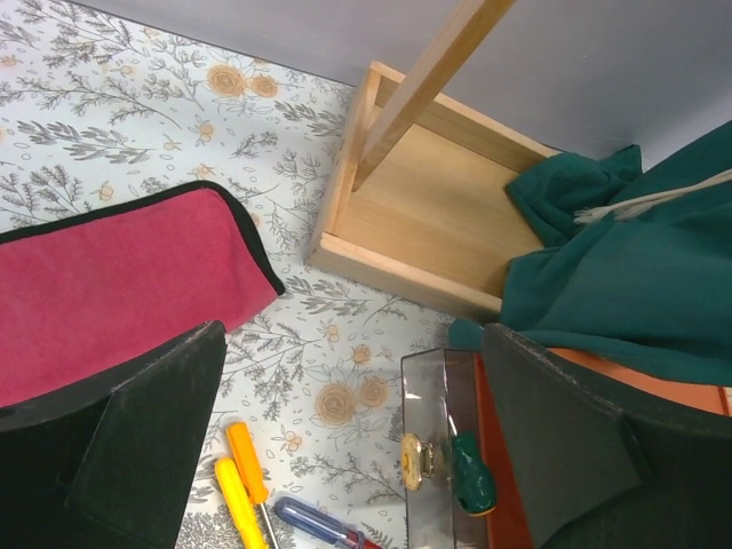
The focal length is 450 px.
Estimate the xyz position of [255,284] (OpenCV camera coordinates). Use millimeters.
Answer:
(-91, 5, 403)

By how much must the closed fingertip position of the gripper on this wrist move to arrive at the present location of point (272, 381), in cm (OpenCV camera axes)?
(-7.6, 7.6, 26.2)

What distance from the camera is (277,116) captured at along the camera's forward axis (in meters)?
0.488

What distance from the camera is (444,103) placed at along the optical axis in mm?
515

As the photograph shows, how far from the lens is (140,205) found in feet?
1.330

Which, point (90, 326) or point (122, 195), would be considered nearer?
point (90, 326)

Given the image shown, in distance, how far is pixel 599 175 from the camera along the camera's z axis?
22.64 inches

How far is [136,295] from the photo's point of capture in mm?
381

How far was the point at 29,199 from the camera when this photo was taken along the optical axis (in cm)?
37.7

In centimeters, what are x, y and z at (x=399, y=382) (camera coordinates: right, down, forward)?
(4.4, 10.6, 45.8)

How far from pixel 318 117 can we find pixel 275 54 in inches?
3.41

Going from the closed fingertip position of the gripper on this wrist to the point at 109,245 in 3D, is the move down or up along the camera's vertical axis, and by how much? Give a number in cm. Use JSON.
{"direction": "up", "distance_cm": 4.7}

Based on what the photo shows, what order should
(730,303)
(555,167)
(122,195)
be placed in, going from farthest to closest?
(555,167) → (122,195) → (730,303)

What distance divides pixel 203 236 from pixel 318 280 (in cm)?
11.9

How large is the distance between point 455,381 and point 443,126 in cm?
31.4

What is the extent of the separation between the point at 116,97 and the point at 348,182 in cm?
23.8

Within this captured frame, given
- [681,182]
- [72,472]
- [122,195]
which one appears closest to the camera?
[72,472]

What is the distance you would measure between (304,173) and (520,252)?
11.09 inches

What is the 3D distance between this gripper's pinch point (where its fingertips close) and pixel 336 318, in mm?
304

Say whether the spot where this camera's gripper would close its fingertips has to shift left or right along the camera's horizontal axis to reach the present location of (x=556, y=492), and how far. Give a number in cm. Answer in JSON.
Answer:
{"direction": "right", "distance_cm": 4.4}

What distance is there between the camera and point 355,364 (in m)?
0.445

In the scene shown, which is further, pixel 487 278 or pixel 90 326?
pixel 487 278

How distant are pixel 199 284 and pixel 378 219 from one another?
0.201 meters

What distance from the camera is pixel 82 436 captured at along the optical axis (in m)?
0.073

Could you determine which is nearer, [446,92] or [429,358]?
[429,358]

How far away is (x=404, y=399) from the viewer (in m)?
0.367

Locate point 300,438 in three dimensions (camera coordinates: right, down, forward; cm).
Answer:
(-5.2, 14.5, 40.7)
